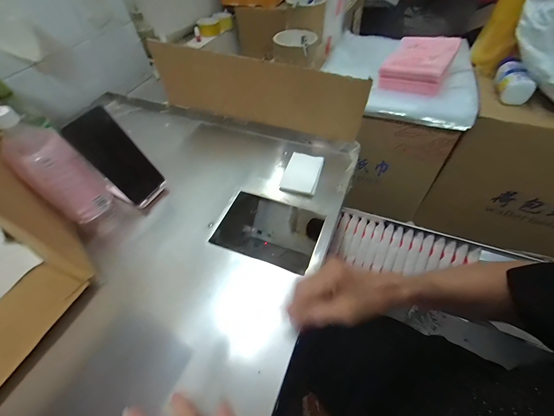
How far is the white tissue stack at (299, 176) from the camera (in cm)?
51.2
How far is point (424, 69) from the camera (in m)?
0.554
